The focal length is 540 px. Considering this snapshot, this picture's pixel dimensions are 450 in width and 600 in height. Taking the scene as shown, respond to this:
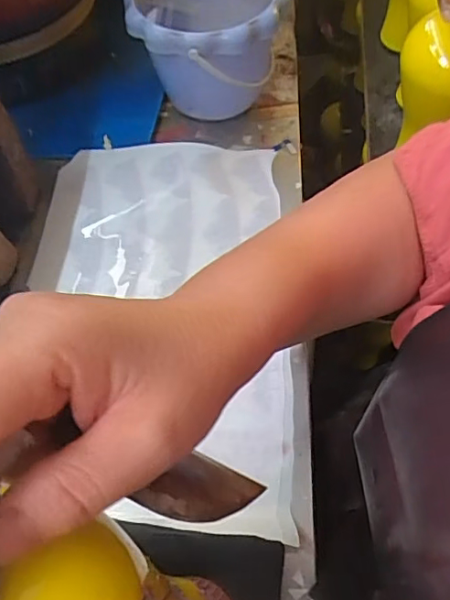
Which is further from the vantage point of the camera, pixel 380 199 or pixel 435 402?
pixel 380 199

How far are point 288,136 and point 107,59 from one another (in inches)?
10.14

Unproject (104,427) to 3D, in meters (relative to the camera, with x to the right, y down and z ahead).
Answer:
(-0.037, 0.040, 0.165)

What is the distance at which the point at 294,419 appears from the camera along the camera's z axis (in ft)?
1.340

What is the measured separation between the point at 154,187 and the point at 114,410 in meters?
0.411

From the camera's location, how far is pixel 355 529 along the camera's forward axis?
360mm

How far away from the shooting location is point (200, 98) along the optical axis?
579mm

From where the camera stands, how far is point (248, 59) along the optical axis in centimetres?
52.7

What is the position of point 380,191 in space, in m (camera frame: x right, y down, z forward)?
(0.089, -0.061, 0.308)

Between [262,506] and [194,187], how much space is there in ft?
1.034

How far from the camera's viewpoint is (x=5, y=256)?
0.489m

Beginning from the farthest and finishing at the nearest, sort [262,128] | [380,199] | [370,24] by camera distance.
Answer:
1. [370,24]
2. [262,128]
3. [380,199]

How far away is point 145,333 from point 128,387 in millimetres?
19

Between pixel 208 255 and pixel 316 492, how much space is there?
24.0 cm

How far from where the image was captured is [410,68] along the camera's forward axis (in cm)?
53.4

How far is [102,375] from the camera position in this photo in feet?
0.533

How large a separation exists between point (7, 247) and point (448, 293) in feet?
1.246

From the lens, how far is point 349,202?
0.306 metres

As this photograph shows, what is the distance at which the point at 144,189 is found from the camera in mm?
554

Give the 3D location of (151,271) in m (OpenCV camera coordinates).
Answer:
(-0.068, -0.026, 0.498)

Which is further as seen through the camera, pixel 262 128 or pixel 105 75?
pixel 105 75

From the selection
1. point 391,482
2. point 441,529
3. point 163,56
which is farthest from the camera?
point 163,56

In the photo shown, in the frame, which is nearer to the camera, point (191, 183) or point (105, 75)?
point (191, 183)
